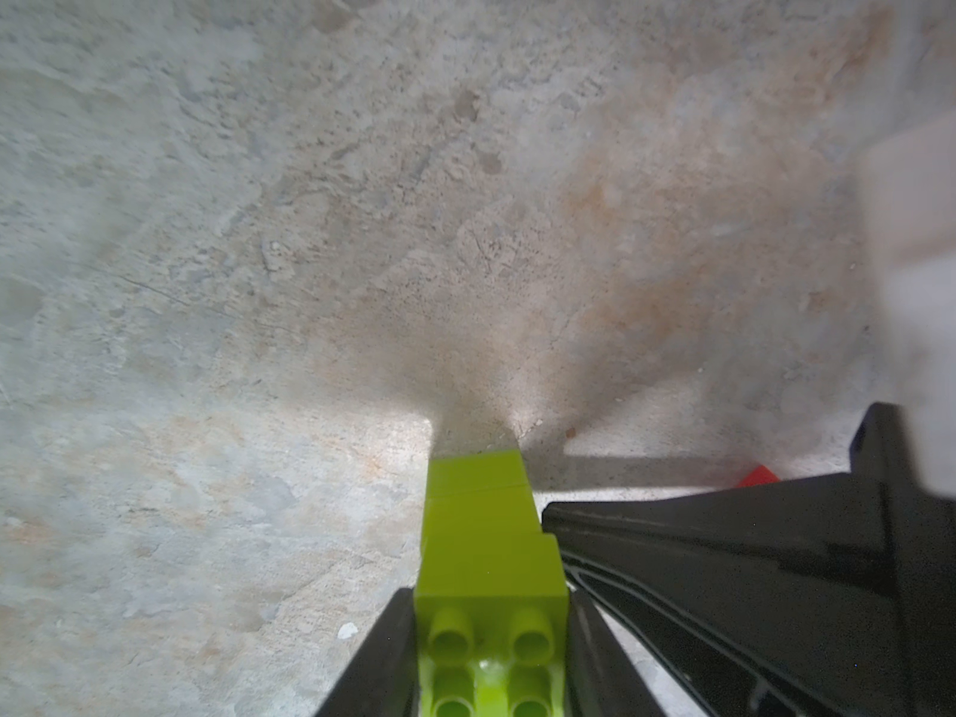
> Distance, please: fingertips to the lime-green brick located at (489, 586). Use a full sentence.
From the fingertips, the distance to the lime-green brick located at (489, 586) comes to 1.5 cm.
